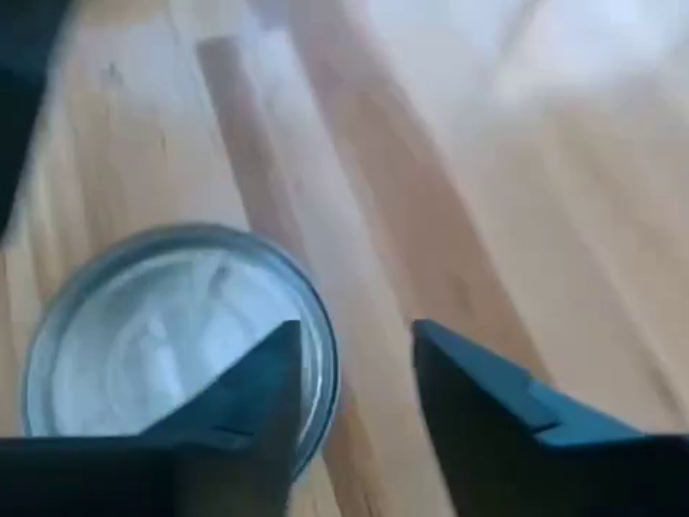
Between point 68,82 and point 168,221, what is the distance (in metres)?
0.084

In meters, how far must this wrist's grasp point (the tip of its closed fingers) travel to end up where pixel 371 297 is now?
0.067

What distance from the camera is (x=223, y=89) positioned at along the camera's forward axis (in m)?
0.205

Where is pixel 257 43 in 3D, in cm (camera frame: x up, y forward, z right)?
(10.2, 21.8, -4.1)

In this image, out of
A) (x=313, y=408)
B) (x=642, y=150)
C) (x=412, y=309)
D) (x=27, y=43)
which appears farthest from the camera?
(x=642, y=150)

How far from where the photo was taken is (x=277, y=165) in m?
0.193

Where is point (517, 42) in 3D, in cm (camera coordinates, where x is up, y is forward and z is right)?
(11.1, 24.1, 8.8)

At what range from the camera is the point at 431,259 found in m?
0.186

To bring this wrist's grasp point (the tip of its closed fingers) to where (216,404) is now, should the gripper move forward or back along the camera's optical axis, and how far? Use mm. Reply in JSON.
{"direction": "back", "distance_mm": 45}

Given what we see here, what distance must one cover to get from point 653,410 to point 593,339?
0.031 metres

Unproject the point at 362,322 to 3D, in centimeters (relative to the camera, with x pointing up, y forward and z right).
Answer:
(-2.3, 17.2, 0.6)

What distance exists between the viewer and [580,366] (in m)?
0.177

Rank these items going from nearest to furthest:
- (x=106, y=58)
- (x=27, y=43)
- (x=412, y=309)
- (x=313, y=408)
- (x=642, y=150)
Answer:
(x=27, y=43) → (x=313, y=408) → (x=412, y=309) → (x=106, y=58) → (x=642, y=150)

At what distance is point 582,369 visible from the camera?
6.94 inches

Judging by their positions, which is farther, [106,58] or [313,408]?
[106,58]

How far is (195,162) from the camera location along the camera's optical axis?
18.8 cm

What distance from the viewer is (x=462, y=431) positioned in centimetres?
7.8

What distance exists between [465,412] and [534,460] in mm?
20

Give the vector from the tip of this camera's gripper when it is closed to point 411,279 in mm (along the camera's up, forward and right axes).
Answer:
(10, 72, 21)

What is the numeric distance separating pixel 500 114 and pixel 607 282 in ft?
0.291

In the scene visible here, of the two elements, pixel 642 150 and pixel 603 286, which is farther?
pixel 642 150

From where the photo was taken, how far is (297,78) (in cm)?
21.3

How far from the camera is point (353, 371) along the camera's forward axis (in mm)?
164

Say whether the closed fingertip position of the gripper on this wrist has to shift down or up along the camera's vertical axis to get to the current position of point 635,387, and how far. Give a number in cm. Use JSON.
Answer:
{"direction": "down", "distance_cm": 2.9}

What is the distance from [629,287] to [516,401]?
0.154 metres

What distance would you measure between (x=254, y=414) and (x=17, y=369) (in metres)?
0.130
